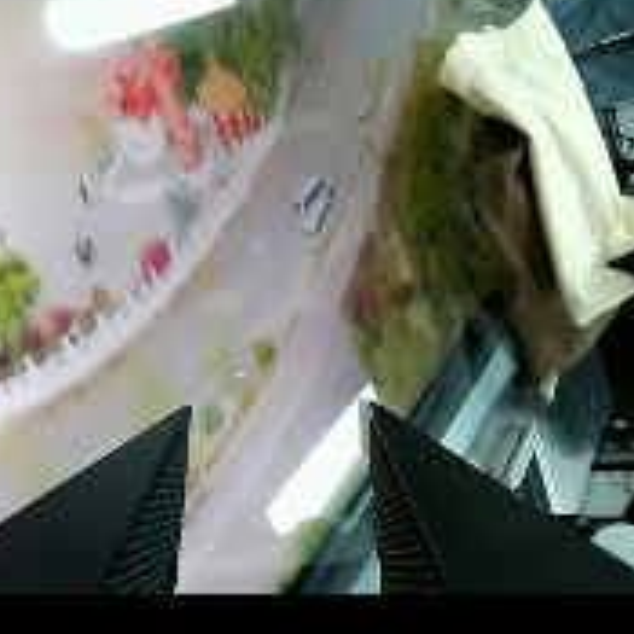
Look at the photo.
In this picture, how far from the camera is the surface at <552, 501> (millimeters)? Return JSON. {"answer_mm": 982}
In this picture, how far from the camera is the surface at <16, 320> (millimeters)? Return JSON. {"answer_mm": 413}
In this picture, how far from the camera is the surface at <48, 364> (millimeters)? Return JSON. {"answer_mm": 428}
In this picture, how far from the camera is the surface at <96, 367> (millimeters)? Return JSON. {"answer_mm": 454}
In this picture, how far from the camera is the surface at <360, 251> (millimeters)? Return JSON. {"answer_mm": 703}
